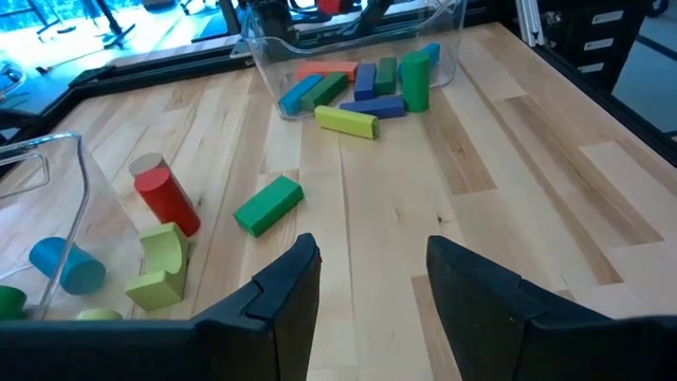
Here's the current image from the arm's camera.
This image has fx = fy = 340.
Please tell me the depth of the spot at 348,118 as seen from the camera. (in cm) 37.1
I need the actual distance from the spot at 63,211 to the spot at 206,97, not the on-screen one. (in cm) 24.3
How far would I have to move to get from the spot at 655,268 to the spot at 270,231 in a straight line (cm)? 27.9
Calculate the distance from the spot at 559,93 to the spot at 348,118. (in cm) 23.6
